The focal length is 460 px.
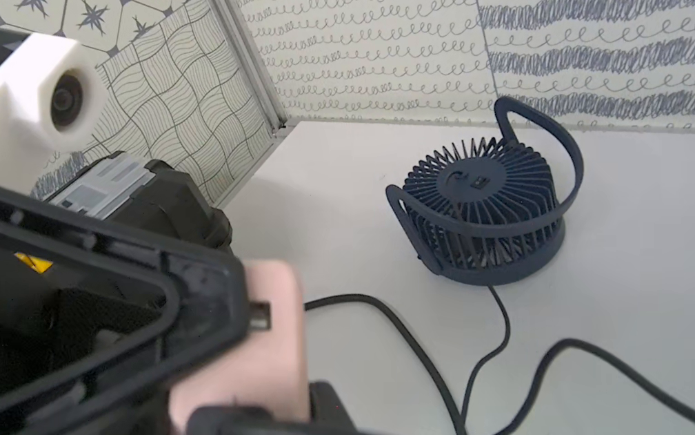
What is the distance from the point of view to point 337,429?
82 mm

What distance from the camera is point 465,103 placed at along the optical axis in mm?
664

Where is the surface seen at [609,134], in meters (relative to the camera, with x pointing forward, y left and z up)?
(0.579, -0.274, 0.090)

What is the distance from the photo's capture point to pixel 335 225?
23.72 inches

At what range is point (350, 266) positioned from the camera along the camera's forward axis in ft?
1.78

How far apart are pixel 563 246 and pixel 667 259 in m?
0.07

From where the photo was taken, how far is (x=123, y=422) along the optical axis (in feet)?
0.33

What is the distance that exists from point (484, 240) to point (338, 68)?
0.39 metres

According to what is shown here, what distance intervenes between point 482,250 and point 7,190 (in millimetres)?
406

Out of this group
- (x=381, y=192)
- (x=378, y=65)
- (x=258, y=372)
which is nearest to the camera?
(x=258, y=372)

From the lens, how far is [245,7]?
0.72 m

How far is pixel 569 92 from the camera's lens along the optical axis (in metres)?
0.60

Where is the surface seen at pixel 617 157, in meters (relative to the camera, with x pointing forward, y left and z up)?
(0.554, -0.267, 0.063)

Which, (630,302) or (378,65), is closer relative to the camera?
(630,302)

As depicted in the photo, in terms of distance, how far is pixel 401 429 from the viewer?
408mm

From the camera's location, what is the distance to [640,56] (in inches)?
21.71

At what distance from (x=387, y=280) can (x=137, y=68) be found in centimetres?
45.5

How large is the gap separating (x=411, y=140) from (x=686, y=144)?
27.7cm

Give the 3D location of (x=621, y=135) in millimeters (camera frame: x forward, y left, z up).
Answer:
(574, -282, 88)

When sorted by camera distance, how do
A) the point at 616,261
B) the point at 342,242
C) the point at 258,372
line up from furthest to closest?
1. the point at 342,242
2. the point at 616,261
3. the point at 258,372

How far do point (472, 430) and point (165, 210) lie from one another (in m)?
0.29

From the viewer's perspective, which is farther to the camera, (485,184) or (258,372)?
(485,184)

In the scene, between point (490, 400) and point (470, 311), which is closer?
point (490, 400)
